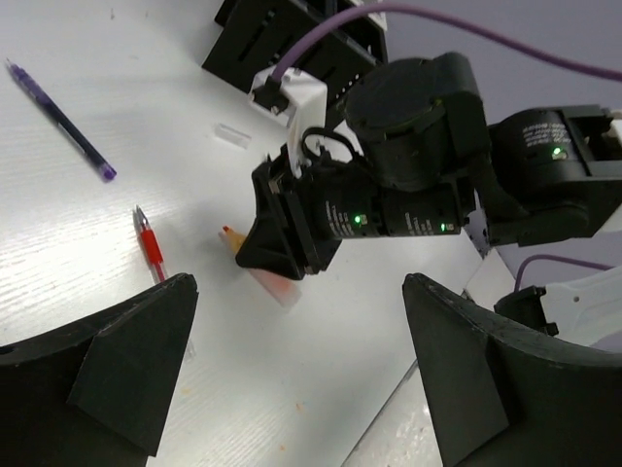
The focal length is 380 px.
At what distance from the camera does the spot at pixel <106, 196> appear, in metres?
0.312 m.
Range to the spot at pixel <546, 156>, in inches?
8.5 in.
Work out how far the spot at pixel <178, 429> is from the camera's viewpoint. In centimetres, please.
27.5 cm.
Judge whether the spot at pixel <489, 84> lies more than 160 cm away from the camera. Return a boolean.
False
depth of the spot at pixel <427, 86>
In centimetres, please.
19.2 cm.
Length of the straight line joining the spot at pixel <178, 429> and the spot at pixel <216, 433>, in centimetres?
3.0 cm.
